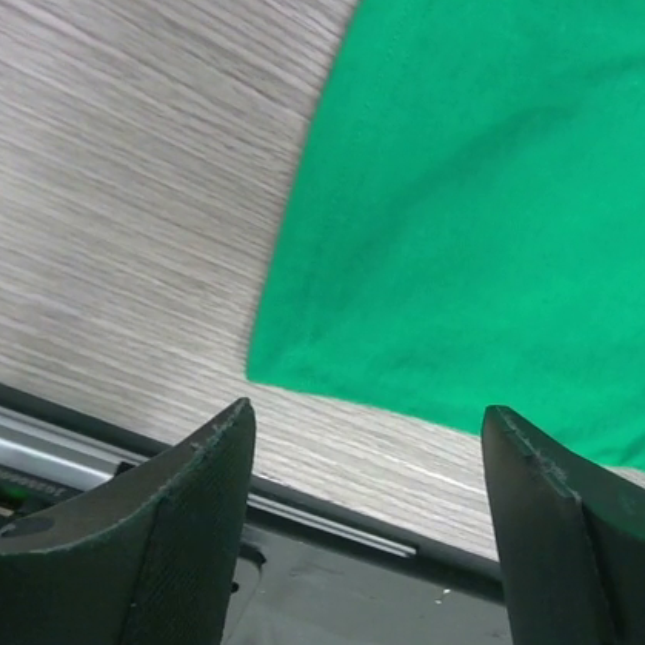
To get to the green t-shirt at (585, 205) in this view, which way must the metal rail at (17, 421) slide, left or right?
Right.

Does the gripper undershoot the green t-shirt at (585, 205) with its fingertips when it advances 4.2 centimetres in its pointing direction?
Yes.

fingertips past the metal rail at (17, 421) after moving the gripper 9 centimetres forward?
Yes.

